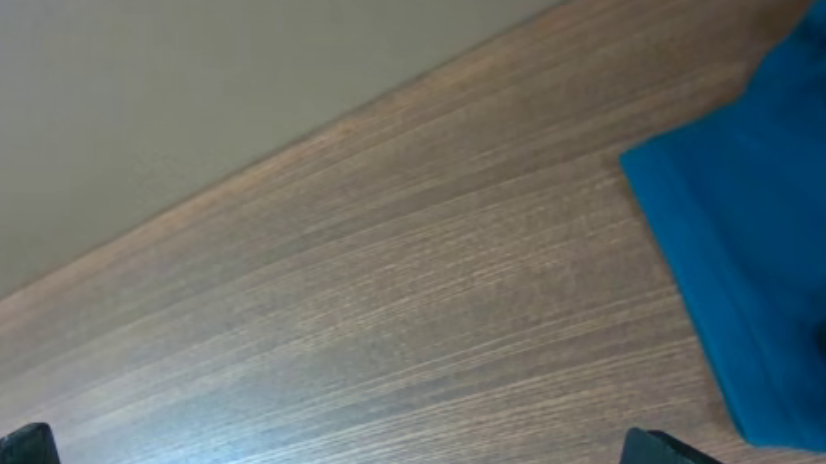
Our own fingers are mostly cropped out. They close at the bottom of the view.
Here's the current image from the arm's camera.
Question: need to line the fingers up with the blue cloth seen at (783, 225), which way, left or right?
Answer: right

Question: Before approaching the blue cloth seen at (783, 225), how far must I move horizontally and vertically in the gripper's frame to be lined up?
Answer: 206 mm to the right, then 38 mm down

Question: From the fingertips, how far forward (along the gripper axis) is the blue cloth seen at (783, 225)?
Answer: 186 mm

